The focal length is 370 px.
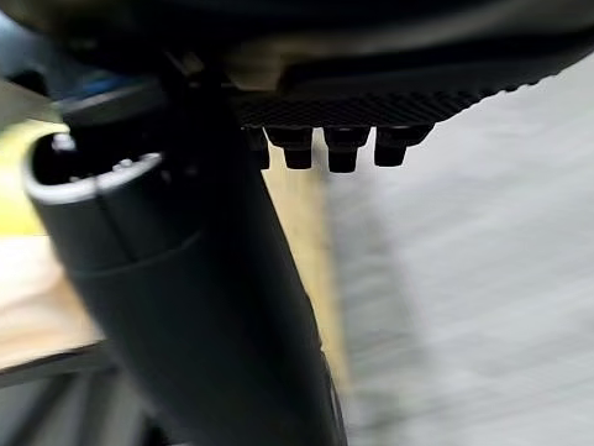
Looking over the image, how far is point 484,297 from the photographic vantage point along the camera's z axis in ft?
2.78

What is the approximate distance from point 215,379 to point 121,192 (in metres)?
0.03

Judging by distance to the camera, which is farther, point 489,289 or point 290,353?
point 489,289

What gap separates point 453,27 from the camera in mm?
49

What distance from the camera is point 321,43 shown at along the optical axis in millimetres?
51

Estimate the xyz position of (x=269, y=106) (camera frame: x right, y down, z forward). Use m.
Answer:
(-0.005, -0.020, 0.066)

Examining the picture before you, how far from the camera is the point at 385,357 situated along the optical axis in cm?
89.9

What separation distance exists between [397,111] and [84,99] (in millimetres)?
52

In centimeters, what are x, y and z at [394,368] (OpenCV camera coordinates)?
(23.3, 34.8, 86.0)

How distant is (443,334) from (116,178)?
3.017 feet

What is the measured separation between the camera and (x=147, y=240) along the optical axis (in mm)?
49

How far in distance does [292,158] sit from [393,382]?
2.757ft

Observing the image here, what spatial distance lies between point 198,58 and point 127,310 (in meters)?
0.04

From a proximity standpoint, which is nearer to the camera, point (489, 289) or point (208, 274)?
point (208, 274)

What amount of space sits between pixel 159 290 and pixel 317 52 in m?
0.04

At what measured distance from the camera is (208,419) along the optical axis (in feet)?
0.20

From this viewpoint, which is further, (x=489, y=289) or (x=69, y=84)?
(x=489, y=289)

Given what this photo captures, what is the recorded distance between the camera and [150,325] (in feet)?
0.17

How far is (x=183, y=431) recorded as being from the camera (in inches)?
2.52

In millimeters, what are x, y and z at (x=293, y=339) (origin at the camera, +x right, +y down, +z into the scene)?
(-1, 19, 61)

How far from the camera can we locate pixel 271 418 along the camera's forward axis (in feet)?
0.20
